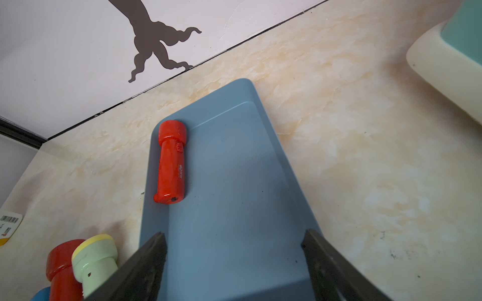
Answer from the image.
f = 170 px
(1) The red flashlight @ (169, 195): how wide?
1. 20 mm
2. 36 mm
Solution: 2
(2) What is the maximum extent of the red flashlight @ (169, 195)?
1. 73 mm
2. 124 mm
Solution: 2
